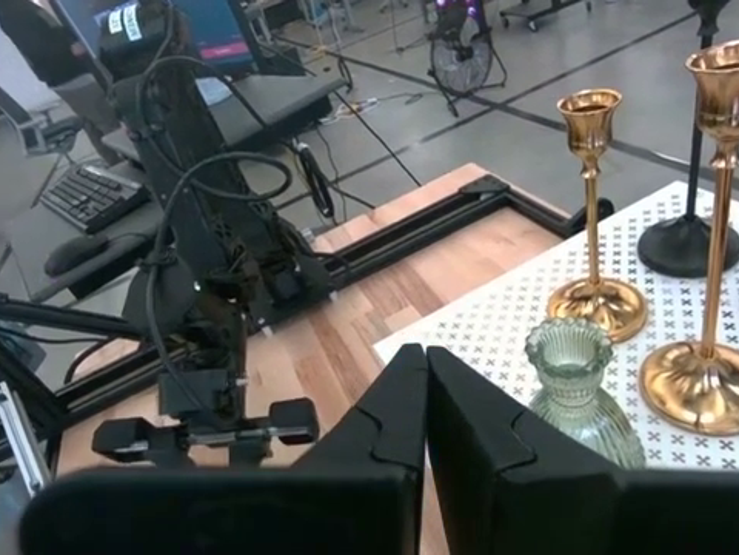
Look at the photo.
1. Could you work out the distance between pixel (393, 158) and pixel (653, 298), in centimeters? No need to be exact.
295 cm.
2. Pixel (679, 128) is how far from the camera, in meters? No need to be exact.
2.48 m.
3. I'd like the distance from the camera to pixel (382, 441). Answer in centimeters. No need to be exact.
6 cm.
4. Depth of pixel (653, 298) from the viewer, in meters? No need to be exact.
0.36 m.
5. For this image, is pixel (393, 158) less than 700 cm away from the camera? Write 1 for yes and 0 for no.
1
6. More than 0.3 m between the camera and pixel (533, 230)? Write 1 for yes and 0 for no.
1
